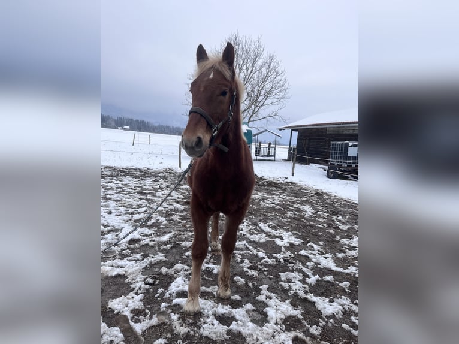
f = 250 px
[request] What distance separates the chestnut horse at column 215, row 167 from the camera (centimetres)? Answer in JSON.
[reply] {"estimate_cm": 153.9}
